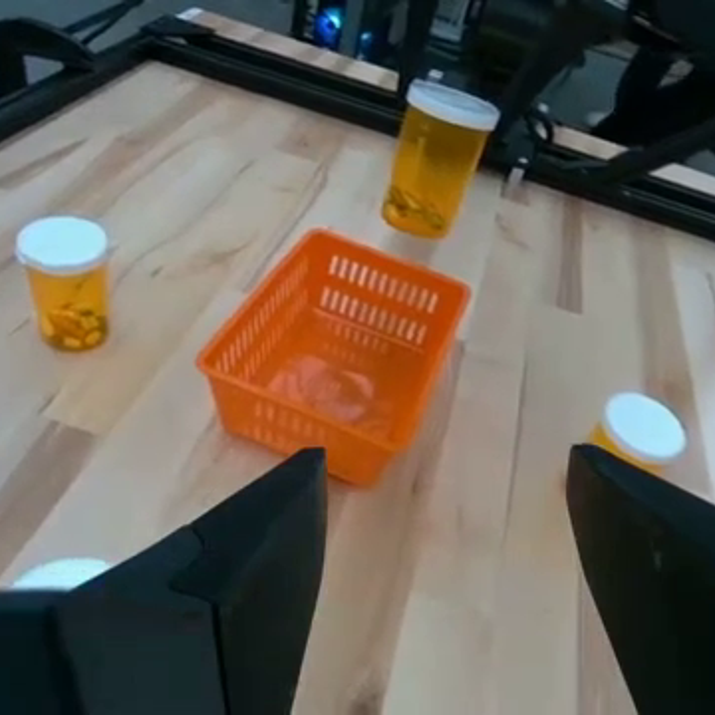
How long is it, the pill bottle near <62, 241>?

0.075 m

